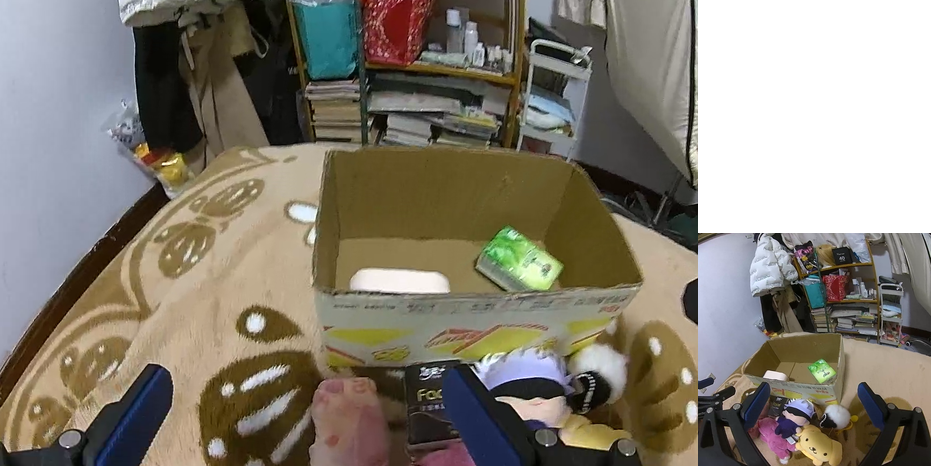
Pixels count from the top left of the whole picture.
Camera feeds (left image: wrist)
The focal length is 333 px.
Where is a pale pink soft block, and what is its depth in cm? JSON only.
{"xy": [399, 280], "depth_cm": 23.5}
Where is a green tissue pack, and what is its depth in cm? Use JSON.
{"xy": [518, 260], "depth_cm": 25.7}
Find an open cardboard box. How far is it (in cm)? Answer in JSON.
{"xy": [473, 317], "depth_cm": 18.2}
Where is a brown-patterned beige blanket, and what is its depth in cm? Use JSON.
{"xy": [216, 330], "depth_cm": 29.8}
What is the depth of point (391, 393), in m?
0.246
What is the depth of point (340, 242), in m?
0.340
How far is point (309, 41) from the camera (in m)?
0.802
